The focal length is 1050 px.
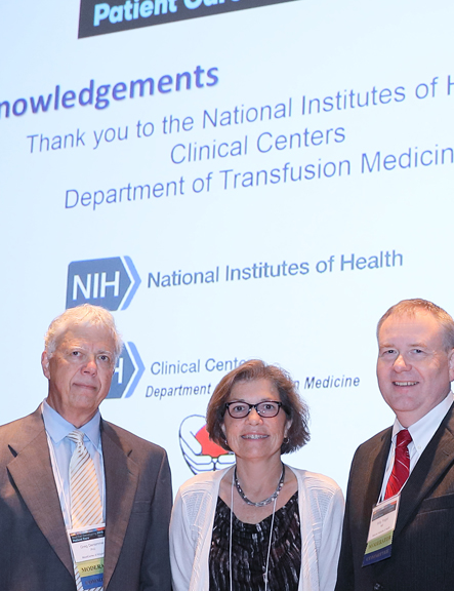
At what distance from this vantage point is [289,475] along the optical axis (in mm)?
2272

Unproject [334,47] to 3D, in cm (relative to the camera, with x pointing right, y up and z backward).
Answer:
(40, 93, -405)

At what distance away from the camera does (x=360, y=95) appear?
395 centimetres

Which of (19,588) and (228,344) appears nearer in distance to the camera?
(19,588)

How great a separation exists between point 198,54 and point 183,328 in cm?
113

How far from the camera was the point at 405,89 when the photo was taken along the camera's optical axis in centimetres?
389

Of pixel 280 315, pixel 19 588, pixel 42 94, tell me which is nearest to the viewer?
pixel 19 588

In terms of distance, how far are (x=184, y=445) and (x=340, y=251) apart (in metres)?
0.90

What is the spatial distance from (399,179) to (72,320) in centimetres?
189

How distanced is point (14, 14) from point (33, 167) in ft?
2.46

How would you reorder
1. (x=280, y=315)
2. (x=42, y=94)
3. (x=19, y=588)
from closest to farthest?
(x=19, y=588)
(x=280, y=315)
(x=42, y=94)

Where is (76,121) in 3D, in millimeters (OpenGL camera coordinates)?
(-620, 712, -4420)

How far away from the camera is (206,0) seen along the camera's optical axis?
14.3ft

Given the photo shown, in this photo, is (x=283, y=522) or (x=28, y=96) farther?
(x=28, y=96)

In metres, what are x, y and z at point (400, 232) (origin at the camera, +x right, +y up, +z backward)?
(0.61, 0.22, -3.75)

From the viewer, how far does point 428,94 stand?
3.84 m

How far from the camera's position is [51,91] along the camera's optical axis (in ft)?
14.8

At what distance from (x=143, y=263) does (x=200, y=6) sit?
1076 millimetres

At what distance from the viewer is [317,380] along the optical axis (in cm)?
371

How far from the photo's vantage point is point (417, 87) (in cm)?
387

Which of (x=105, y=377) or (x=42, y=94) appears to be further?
(x=42, y=94)

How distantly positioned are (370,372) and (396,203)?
617 mm

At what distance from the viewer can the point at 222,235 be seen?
4030mm
